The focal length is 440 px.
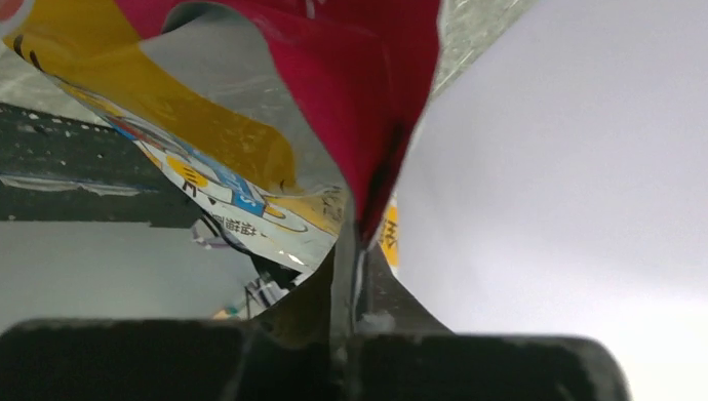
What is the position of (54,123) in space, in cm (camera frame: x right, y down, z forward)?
(-23.4, -6.0, 35.7)

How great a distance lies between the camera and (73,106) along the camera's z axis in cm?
35.6

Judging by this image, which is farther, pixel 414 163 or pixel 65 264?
pixel 414 163

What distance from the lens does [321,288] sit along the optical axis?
0.320ft

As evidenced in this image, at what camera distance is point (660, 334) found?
2.113ft

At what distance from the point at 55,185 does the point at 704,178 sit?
0.82 meters

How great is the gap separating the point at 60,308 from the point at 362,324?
61.4 cm

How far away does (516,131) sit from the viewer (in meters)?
0.74

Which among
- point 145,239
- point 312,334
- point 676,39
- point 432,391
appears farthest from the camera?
point 676,39

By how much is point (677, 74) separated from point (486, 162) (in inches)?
12.52

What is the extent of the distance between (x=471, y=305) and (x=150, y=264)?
0.51m

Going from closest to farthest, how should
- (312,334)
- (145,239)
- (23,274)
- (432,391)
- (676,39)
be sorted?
(432,391) → (312,334) → (23,274) → (145,239) → (676,39)

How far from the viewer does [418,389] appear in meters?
0.03

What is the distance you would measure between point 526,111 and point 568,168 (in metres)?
0.12

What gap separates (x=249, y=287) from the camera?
0.92 m

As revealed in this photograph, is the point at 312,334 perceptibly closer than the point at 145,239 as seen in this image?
Yes

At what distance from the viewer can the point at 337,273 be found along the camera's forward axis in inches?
4.18

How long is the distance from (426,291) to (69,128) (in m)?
0.61

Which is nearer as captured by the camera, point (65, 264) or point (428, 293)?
point (65, 264)

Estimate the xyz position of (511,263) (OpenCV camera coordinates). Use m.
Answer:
(0.269, 0.107, 0.740)

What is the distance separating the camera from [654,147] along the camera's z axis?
2.154 ft

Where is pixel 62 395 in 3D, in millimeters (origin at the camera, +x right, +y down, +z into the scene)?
(-20, 14, 32)

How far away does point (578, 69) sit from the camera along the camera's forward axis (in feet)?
2.32
